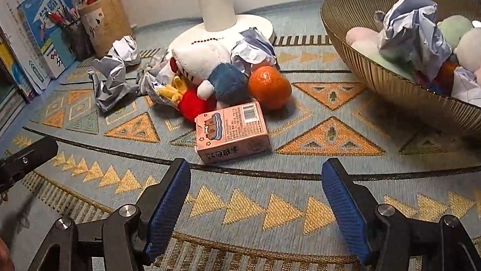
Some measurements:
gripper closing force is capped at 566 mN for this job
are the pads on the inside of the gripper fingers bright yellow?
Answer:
no, they're blue
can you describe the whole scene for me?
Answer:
a gripper with blue pads is reaching over a patterned rug with triangle designs. in the middle there's a pile with a pink box, an orange, some soft toys and crumpled paper, next to a white round base. a big gold-toned bowl with more crumpled paper and soft-looking items is on the right, and books and a pen holder are on the left.
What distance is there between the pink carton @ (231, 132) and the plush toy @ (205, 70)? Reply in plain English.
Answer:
Straight-line distance, the pink carton @ (231, 132) to the plush toy @ (205, 70): 65 mm.
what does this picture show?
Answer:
a robot gripper facing a small pile of toys, crumpled paper, an orange and a pink box on a patterned rug, with a full bowl off to the right.
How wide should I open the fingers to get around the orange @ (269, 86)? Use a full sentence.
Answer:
The width of the orange @ (269, 86) is 42 mm.
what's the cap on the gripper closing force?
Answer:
the closing force is capped at 566 mN.
